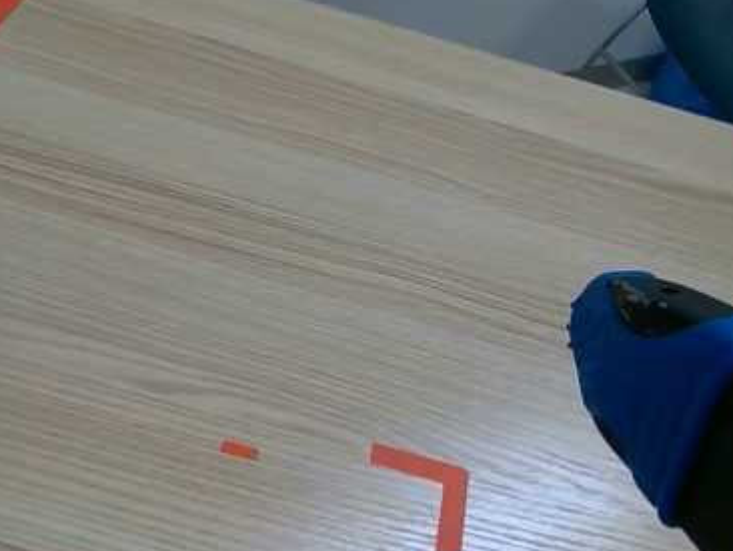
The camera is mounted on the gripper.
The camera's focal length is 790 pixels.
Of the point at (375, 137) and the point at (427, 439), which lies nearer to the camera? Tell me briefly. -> The point at (427, 439) is in front.
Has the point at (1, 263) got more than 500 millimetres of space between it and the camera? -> No.
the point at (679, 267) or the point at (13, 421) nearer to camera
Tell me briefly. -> The point at (13, 421) is closer to the camera.
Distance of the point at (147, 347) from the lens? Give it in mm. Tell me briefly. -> Its depth is about 338 millimetres.
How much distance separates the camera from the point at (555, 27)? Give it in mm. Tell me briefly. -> Its depth is about 1516 millimetres.
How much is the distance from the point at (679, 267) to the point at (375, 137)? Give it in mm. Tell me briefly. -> Just about 191 millimetres.
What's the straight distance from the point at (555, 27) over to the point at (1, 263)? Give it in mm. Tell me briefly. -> roughly 1368 millimetres
